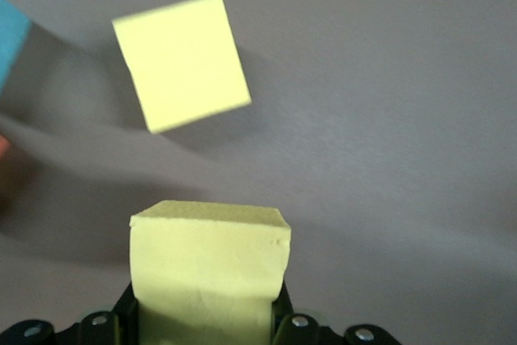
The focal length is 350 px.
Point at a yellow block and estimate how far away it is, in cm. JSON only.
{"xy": [179, 48], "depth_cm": 18.5}
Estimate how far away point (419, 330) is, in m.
0.310
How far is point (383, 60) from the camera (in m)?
0.276
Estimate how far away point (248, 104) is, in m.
0.259
